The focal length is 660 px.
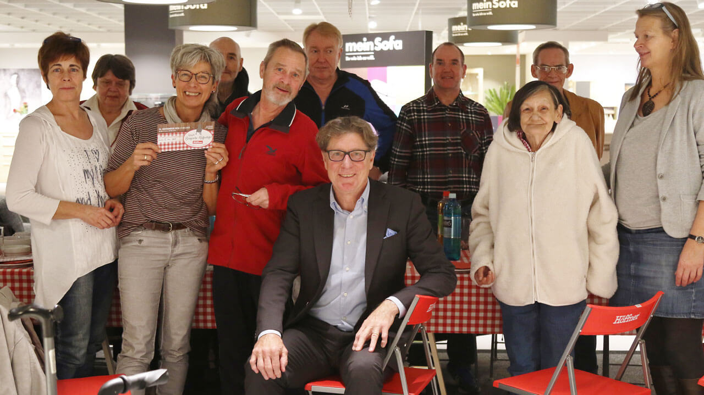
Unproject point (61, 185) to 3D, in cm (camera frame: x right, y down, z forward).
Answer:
(-115, -5, 263)

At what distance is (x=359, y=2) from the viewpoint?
11.4m

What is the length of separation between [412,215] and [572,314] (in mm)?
781

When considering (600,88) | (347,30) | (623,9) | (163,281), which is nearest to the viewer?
(163,281)

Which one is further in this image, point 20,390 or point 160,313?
point 160,313

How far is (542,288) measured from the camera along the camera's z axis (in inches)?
107

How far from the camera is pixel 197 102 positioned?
2.75 meters

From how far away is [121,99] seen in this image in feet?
12.2

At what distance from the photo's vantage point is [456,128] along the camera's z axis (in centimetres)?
383

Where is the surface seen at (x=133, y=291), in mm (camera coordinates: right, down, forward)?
(-913, 394, 2775)

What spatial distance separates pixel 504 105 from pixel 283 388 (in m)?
14.1

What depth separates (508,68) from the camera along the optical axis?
19688 mm

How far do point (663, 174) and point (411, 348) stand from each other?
6.74ft

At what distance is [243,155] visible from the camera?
2811mm

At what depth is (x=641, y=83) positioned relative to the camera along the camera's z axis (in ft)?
9.23

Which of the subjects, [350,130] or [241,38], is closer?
[350,130]

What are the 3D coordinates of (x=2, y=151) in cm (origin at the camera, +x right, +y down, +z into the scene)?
(-863, -113, 1638)

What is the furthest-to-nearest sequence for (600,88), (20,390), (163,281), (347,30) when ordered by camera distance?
(600,88) → (347,30) → (163,281) → (20,390)

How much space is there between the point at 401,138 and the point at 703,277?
1.77 metres

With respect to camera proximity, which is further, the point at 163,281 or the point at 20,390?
the point at 163,281

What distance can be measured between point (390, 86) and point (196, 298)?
5.40 meters

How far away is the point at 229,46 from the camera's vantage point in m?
4.49

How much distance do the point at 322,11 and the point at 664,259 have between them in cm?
1075
